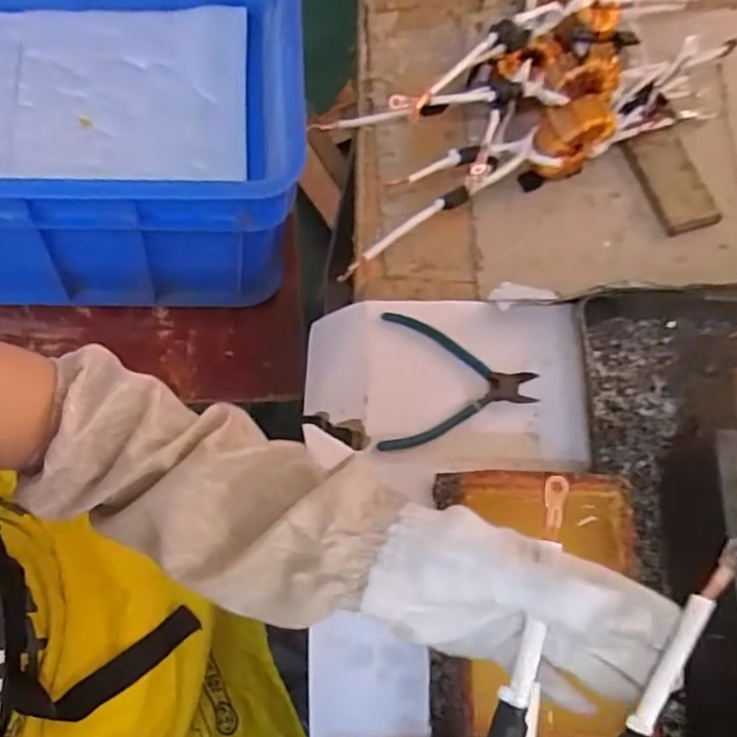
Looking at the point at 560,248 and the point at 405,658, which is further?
the point at 560,248

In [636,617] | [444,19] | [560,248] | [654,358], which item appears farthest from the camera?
[444,19]

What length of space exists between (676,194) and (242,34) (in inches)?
21.00

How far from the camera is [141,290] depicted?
69.6 cm

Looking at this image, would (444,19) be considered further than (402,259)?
Yes

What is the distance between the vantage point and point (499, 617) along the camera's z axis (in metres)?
0.329

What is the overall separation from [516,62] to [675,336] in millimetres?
319

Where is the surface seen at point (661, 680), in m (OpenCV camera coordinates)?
(0.141, 0.157, 0.338)

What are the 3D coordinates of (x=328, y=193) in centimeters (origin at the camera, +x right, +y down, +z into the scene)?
(-11.5, -39.1, 163.0)

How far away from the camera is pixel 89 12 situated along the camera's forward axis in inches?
33.29

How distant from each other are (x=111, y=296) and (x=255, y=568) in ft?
1.543

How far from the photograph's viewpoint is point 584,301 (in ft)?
2.110

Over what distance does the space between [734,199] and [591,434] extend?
12.67 inches

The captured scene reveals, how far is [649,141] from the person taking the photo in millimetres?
785

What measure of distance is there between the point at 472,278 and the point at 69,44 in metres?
0.577

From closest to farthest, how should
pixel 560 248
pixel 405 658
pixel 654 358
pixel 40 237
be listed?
pixel 405 658 < pixel 40 237 < pixel 654 358 < pixel 560 248

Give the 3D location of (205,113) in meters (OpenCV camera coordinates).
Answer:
(-0.205, -0.299, 0.829)

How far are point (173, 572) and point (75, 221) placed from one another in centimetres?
37.5

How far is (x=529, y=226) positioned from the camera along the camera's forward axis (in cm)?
73.3

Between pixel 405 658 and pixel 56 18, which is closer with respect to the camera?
pixel 405 658

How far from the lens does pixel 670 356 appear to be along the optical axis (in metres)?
0.663

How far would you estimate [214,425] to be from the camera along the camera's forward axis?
0.348 metres

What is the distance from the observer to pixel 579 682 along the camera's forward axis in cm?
35.2
